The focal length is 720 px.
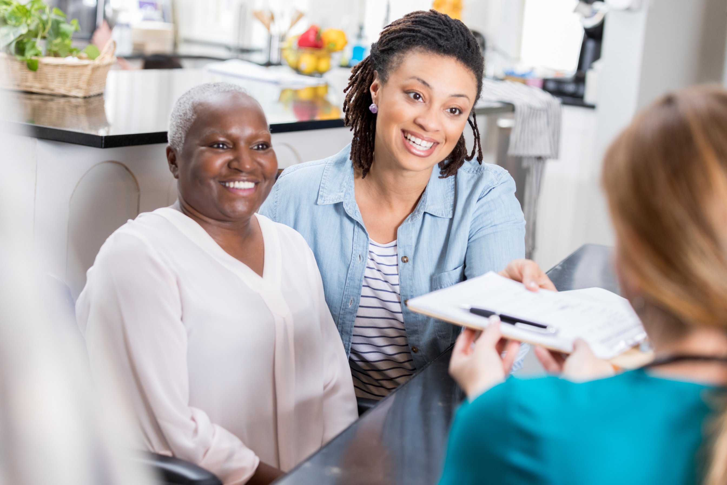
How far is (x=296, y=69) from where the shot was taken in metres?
4.04

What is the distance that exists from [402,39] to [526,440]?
111cm

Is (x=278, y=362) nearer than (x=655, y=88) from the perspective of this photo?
Yes

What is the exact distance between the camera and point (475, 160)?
5.42 ft

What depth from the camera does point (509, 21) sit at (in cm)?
469

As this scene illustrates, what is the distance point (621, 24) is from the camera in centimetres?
335

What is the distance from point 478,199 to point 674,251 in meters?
1.03

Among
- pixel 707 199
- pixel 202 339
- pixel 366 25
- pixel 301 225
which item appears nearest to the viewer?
pixel 707 199

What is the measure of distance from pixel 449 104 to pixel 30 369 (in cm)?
126

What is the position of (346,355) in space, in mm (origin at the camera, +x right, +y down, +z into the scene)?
(-34, 222, 1406)

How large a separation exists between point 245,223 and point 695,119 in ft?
2.79

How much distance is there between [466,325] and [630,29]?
2874mm

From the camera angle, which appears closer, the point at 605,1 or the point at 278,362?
the point at 278,362

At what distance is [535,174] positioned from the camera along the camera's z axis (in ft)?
11.6

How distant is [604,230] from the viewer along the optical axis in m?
3.67

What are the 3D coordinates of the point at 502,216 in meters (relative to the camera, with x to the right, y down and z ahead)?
(0.30, -0.06, 1.52)

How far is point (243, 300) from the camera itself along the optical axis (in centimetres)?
116

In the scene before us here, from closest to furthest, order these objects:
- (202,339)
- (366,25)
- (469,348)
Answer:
(469,348) → (202,339) → (366,25)

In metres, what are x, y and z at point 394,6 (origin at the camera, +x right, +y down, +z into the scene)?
(0.21, -1.59, 4.84)

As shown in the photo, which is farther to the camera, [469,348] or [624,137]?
[469,348]

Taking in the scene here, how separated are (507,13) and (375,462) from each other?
432cm

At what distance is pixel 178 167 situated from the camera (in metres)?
1.22

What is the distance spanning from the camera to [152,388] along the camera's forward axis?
1.04m
